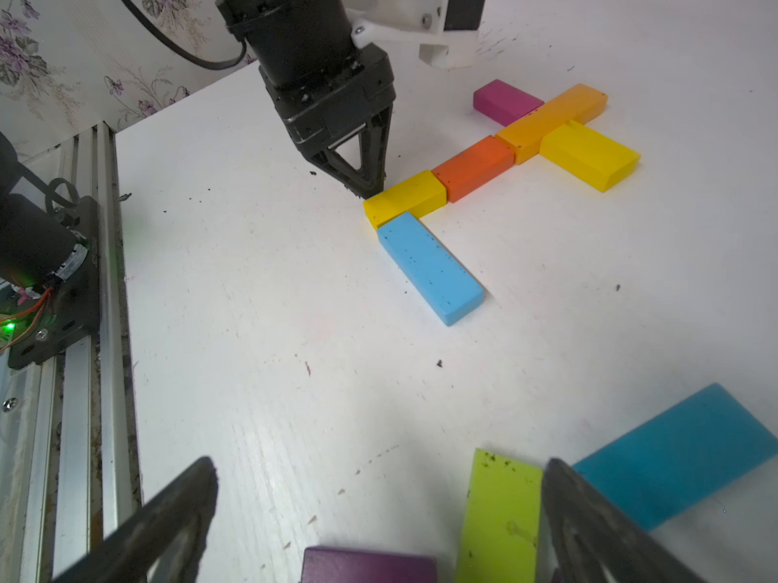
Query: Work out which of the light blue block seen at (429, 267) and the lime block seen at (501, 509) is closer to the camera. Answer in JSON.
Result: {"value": "lime block"}
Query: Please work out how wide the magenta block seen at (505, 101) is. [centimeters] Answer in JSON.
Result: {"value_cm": 3.5}
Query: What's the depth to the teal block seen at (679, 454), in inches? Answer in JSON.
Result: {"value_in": 5.5}
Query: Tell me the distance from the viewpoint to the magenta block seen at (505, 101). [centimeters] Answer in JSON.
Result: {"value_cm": 29.4}
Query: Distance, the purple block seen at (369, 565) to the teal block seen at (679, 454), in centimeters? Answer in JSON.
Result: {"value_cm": 14.1}
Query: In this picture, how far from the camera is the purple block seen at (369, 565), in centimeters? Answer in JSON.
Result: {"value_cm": 14.2}
